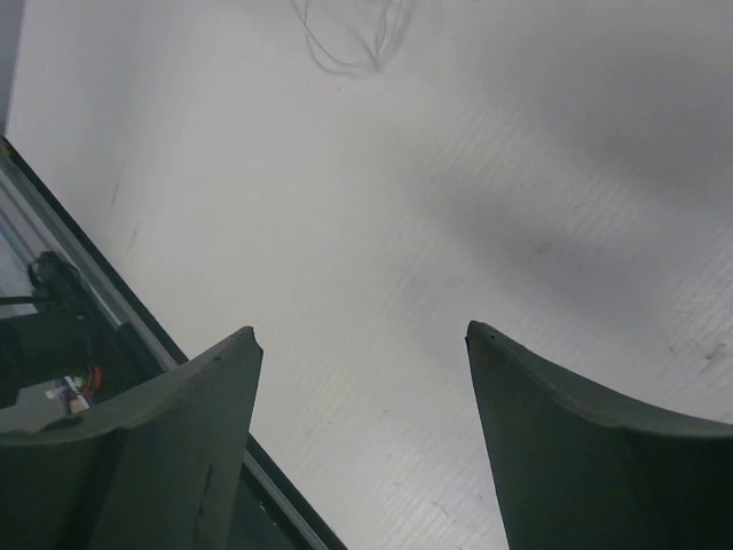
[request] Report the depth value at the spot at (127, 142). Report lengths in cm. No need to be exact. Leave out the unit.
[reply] 36
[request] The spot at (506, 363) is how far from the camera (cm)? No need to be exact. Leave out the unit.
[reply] 11
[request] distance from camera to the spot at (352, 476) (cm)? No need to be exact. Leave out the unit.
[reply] 28
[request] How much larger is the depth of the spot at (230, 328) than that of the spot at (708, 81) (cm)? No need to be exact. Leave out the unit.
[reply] 16
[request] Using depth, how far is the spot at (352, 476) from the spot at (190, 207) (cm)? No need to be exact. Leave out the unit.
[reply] 22
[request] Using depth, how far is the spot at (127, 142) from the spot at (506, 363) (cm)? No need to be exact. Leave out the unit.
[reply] 36
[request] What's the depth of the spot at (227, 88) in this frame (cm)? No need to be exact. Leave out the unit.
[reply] 29
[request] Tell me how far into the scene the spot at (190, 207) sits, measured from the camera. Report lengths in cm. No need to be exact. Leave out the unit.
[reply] 33
